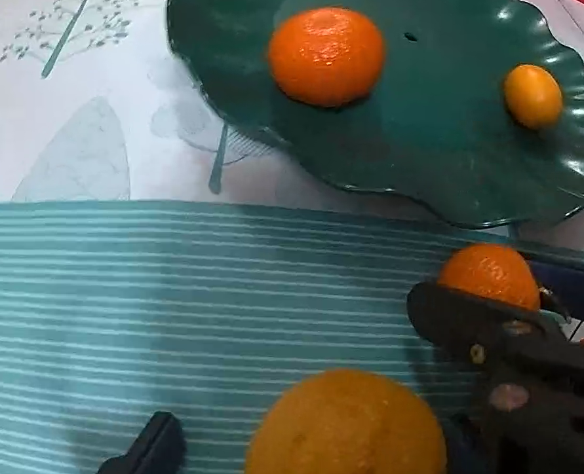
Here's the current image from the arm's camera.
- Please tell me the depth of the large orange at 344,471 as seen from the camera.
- About 7 centimeters
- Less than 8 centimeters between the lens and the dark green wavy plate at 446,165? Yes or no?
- No
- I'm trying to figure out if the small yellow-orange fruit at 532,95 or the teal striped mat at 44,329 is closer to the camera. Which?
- The teal striped mat
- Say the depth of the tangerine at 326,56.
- About 14 centimeters
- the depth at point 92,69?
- About 17 centimeters
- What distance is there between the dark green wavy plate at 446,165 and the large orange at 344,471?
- About 13 centimeters
